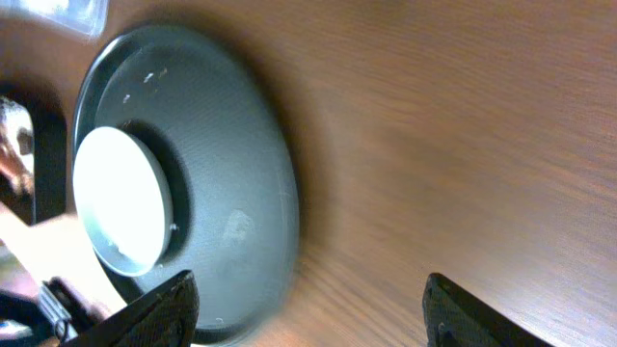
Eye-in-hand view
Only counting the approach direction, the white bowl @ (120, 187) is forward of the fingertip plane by 290 mm.
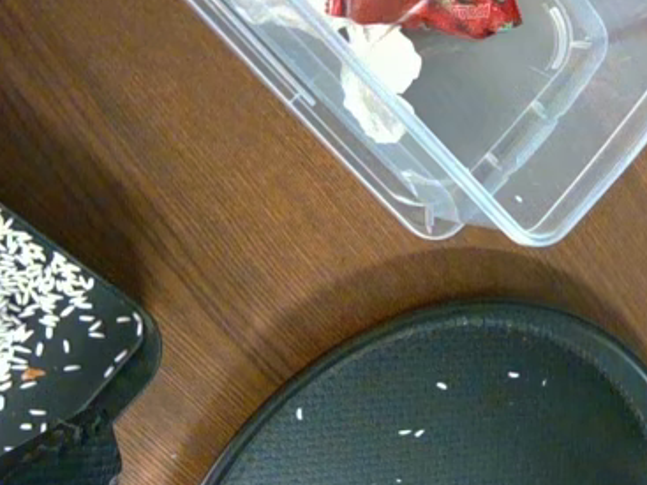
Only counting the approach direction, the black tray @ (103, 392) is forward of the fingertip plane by 140 mm.
